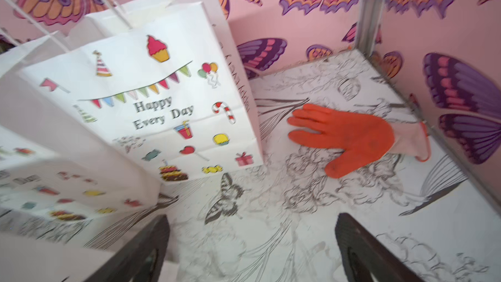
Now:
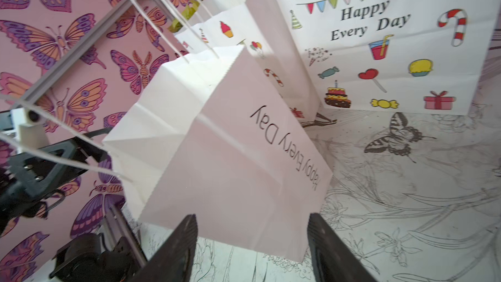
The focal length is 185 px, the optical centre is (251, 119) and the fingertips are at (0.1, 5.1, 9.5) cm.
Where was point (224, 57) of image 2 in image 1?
out of view
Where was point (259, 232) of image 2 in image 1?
out of view
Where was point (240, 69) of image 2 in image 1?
out of view
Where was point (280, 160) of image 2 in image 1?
out of view
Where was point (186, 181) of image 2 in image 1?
out of view
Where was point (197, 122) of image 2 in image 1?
out of view
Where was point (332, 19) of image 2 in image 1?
[127, 111]
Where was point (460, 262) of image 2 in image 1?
out of view
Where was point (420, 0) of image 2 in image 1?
[193, 97]
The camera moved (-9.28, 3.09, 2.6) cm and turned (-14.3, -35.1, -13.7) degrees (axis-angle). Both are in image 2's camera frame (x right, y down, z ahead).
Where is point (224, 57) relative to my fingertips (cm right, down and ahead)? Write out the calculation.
Same point in image 1: out of view, so can't triangulate
Depth by eye ~ 20.7 cm
Right of the camera ~ -3.0 cm
Down from the camera ~ -6.5 cm
From the fingertips = (right, down, depth) - fingertips = (-3.0, -6.5, 20.7) - (0.1, 5.1, 9.5) = (-3.1, -11.6, 11.2) cm
Between the fingers? no
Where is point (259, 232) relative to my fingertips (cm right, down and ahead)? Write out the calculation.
Same point in image 1: out of view, so can't triangulate
Depth by eye ~ 20.1 cm
Right of the camera ~ 0.9 cm
Down from the camera ~ 11.4 cm
From the fingertips = (right, down, depth) - fingertips = (0.9, 11.4, 20.1) - (0.1, 5.1, 9.5) = (0.8, 6.3, 10.6) cm
Between the fingers? no
